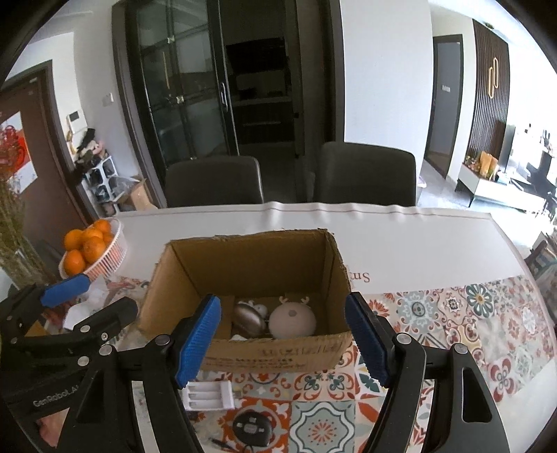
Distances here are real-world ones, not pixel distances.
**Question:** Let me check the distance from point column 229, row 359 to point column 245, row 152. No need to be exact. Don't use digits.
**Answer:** three hundred six centimetres

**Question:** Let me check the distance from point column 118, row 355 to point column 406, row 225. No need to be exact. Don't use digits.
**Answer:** sixty centimetres

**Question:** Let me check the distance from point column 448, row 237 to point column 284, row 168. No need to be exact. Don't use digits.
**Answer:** two hundred thirteen centimetres

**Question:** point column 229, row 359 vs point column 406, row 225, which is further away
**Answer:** point column 406, row 225

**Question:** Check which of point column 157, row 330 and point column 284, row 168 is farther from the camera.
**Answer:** point column 284, row 168

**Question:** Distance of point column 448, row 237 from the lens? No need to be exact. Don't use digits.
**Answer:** forty-five centimetres

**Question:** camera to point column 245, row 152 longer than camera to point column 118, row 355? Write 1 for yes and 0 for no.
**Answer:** 1

